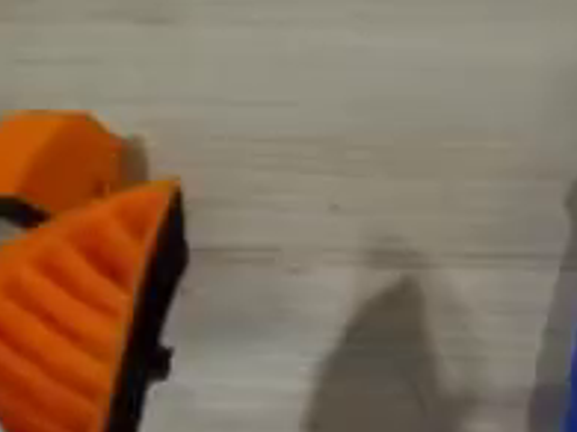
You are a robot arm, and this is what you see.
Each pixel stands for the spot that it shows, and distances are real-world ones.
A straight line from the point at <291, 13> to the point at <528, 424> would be 17.2 centimetres long.
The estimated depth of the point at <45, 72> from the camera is 41.6 centimetres.
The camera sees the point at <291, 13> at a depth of 40.6 centimetres.
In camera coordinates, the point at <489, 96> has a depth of 38.9 centimetres.
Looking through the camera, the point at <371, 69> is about 39.7 centimetres away.
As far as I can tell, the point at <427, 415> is 37.3 centimetres from the camera.
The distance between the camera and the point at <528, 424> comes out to 36.7 centimetres.
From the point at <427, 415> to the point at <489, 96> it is 11.6 centimetres.
